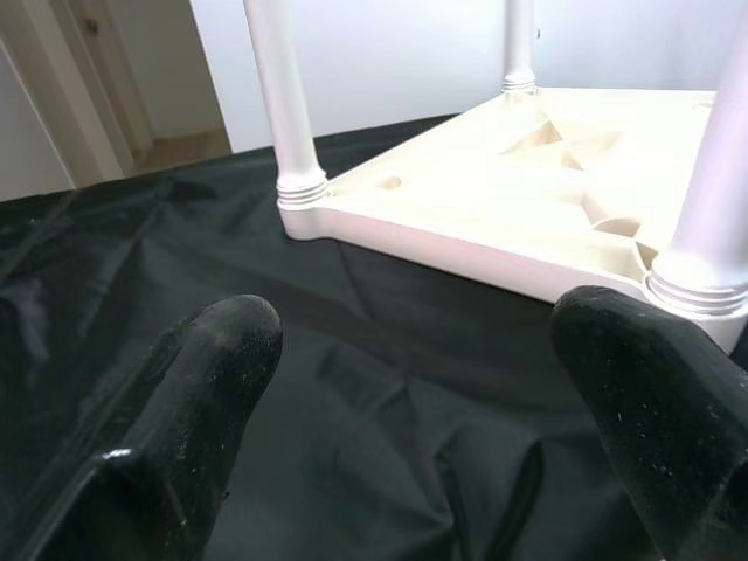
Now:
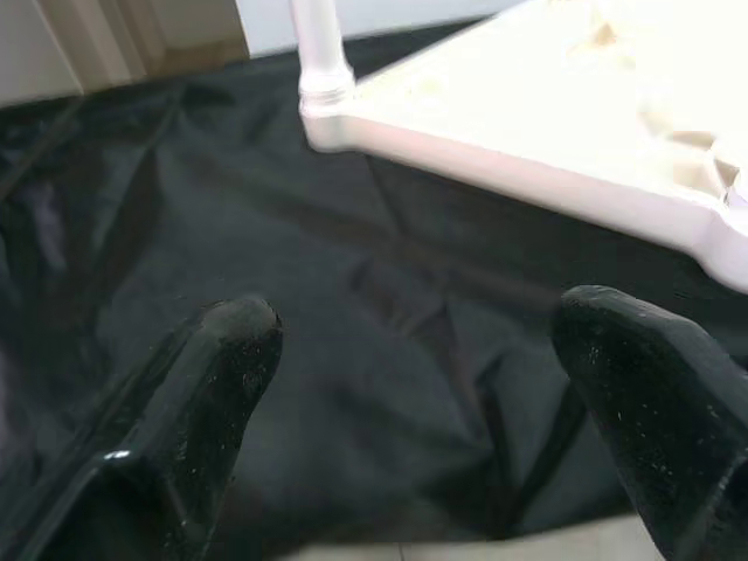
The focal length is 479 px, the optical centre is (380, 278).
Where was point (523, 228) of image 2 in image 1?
[479, 310]
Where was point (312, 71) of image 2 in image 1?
[288, 171]
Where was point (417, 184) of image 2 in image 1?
[384, 271]
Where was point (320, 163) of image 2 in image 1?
[297, 252]
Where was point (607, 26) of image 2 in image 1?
[550, 125]
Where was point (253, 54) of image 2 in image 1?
[234, 149]
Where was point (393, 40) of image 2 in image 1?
[362, 139]
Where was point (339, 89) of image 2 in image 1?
[313, 186]
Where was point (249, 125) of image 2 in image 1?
[230, 218]
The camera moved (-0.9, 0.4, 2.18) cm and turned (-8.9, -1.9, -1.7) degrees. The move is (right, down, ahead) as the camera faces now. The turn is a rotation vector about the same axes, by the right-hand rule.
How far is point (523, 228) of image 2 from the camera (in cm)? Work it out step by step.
In image 1: (479, 310)
Lens distortion: small
With the camera's turn undone = (479, 310) rotated by (8.9, 1.9, 1.7) degrees = (496, 239)
Shift in x = 496 − 523 = -27 px
Pixels from centre = 496 − 380 = 116 px
Depth = (focal length × move right − pixels from centre × move ahead) / shift = (479 × (-0.9) − 116 × 2.18) / (-27) = (-431.1 − 252.88) / (-27) = -683.98 / (-27) = 25.3 cm
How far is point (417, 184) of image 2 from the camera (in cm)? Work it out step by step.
In image 1: (384, 271)
Lens distortion: small
With the camera's turn undone = (384, 271) rotated by (8.9, 1.9, 1.7) degrees = (401, 196)
Shift in x = 401 − 417 = -16 px
Pixels from centre = 401 − 380 = 21 px
Depth = (focal length × move right − pixels from centre × move ahead) / shift = (479 × (-0.9) − 21 × 2.18) / (-16) = (-431.1 − 45.78) / (-16) = -476.88 / (-16) = 29.8 cm
